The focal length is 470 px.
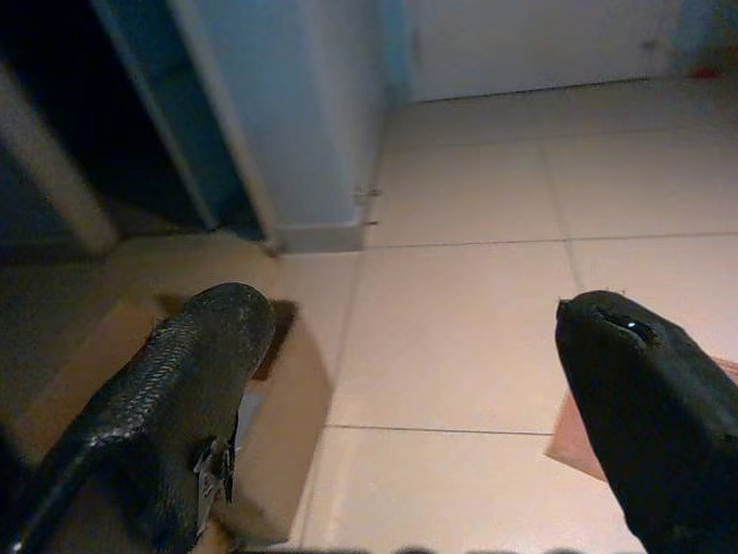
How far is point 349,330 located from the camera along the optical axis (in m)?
1.07

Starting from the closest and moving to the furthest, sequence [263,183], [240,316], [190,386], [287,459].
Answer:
[190,386]
[240,316]
[287,459]
[263,183]

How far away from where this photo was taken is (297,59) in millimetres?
942

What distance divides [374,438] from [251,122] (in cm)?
72.1

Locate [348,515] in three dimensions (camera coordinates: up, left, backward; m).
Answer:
(-0.412, 0.035, -0.813)

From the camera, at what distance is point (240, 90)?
0.99 metres

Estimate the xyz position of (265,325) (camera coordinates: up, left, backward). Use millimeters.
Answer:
(-11, 23, -106)

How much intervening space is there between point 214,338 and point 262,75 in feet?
3.30

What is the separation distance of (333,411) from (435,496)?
0.26 metres

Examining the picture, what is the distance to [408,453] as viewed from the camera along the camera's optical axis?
0.86 metres

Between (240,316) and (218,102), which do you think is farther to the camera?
(218,102)

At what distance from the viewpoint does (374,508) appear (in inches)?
32.01

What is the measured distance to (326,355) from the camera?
103.7 cm

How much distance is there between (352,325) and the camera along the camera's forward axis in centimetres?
107.8

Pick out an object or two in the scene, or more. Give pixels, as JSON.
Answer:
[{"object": "dark doorway", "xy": [102, 127]}]

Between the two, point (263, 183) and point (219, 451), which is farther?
point (263, 183)

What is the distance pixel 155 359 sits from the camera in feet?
0.22

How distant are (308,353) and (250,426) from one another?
193 mm
